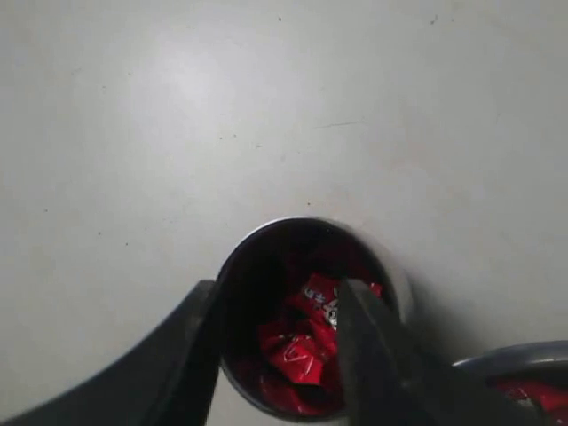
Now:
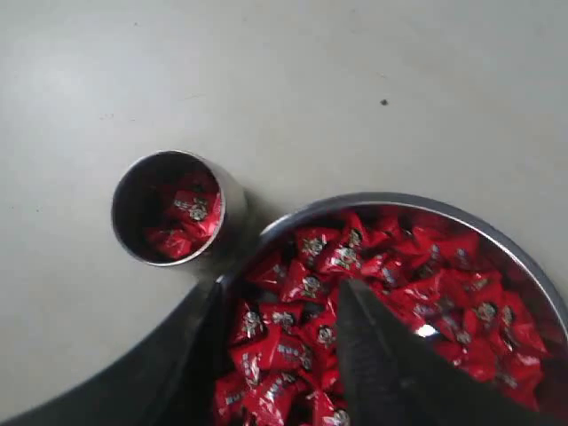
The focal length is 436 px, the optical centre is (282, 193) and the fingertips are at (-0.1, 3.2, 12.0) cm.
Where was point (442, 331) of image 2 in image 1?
out of view
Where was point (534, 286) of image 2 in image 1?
out of view
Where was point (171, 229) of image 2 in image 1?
[295, 333]
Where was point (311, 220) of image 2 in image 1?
[530, 370]
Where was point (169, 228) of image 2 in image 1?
[291, 330]
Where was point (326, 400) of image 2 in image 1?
out of view
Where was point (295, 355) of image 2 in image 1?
out of view
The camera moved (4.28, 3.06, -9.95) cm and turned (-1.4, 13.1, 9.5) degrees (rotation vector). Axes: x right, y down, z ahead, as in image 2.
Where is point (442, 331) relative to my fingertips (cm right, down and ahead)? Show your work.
In image 1: out of view, so can't triangulate
Depth by eye ~ 27.4 cm
Right of the camera ~ 9.9 cm
Down from the camera ~ 8.6 cm
From the fingertips = (right, down, depth) - fingertips = (9.9, 8.6, 27.4) - (-0.1, 3.2, 12.0) = (10.0, 5.4, 15.4) cm
Would the fingertips close on that exact spot? no
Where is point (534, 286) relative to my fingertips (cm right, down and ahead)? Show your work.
In image 1: out of view, so can't triangulate
Depth by eye ~ 26.1 cm
Right of the camera ~ 14.9 cm
Down from the camera ~ 5.5 cm
From the fingertips = (right, down, depth) - fingertips = (14.9, 5.5, 26.1) - (-0.1, 3.2, 12.0) = (15.0, 2.3, 14.1) cm
Would the fingertips close on that exact spot? no
